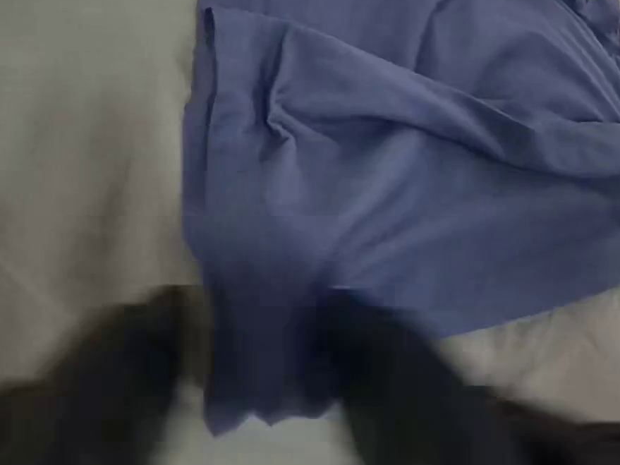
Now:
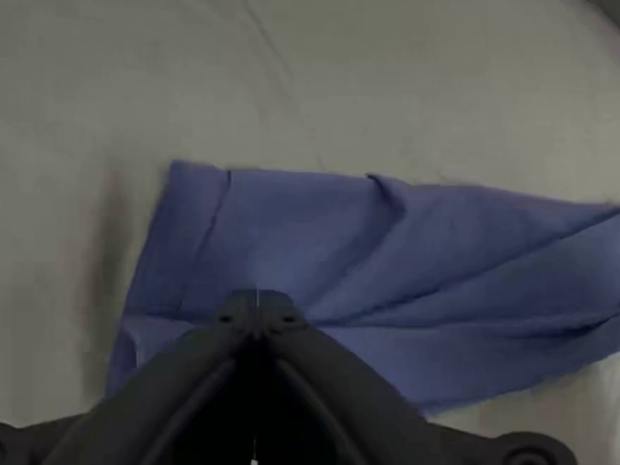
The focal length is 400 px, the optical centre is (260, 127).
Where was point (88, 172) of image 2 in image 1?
[67, 70]
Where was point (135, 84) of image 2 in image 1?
out of view
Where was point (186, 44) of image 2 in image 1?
out of view
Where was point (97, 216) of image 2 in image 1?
[83, 135]
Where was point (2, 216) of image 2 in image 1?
out of view
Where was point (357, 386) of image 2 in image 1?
on the gripper
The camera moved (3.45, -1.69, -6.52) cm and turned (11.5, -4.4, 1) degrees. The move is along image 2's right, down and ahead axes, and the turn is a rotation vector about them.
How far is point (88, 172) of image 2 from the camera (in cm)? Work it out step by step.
Match in image 1: (67, 70)
Lens distortion: too large to triangulate
Depth: about 21.0 cm
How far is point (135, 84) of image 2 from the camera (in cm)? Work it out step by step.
Match in image 1: out of view, so can't triangulate
Depth: about 26.4 cm
